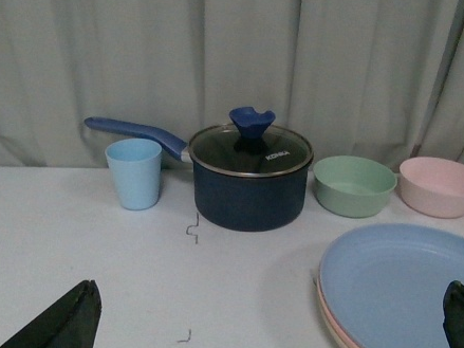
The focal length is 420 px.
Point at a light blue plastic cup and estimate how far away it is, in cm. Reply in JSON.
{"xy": [136, 165], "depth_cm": 54.8}
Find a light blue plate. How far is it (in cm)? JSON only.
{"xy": [386, 274], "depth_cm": 47.2}
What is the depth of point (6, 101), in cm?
62.6
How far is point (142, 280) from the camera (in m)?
0.478
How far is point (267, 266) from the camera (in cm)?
50.1
